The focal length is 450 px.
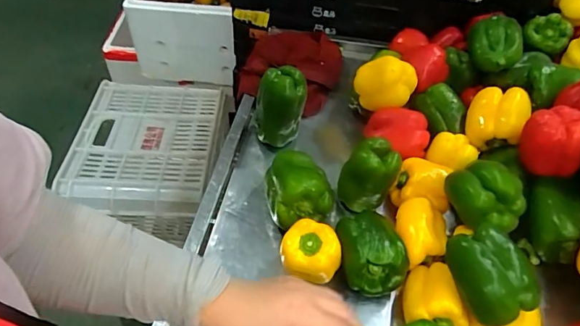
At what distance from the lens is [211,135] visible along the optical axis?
1095mm

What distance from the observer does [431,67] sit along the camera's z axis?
73.5cm

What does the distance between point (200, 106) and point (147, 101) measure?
14.5cm

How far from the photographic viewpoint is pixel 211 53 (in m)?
1.28

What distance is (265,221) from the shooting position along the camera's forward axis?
645 millimetres

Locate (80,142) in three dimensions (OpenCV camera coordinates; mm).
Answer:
(-493, -48, 1043)

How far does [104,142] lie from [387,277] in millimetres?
782

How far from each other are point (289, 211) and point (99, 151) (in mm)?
619

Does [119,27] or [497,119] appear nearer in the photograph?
[497,119]

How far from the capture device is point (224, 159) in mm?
700

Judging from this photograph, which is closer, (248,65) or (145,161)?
(248,65)

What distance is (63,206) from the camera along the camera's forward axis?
1.272ft

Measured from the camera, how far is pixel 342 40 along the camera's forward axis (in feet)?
3.05

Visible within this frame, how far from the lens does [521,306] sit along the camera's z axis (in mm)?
467

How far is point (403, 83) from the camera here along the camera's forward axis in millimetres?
691

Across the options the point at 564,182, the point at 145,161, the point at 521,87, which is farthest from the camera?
the point at 145,161

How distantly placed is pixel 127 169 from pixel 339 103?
1.673 ft

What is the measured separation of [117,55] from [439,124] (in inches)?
45.80

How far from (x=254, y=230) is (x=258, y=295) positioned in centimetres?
25.4

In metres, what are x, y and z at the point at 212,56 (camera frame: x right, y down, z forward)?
(-0.225, -0.307, 1.292)

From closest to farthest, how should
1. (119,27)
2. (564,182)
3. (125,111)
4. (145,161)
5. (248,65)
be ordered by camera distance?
(564,182), (248,65), (145,161), (125,111), (119,27)

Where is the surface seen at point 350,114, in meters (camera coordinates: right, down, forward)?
(0.110, -0.088, 0.822)

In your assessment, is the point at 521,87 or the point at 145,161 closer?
the point at 521,87
